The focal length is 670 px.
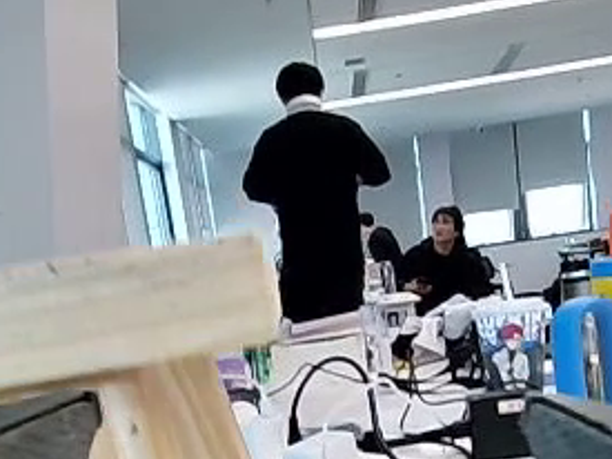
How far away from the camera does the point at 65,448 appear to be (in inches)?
3.42

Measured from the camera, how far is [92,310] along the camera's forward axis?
132 millimetres

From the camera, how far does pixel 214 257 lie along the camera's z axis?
134mm

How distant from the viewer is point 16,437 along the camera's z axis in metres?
0.073

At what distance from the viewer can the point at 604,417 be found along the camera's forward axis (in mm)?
75

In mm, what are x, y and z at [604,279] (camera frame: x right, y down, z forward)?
(217, 37, 493)

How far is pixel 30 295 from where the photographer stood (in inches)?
5.16

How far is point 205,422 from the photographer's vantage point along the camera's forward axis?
251 millimetres

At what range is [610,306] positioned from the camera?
1.542 ft

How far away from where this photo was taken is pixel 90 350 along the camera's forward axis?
5.18 inches
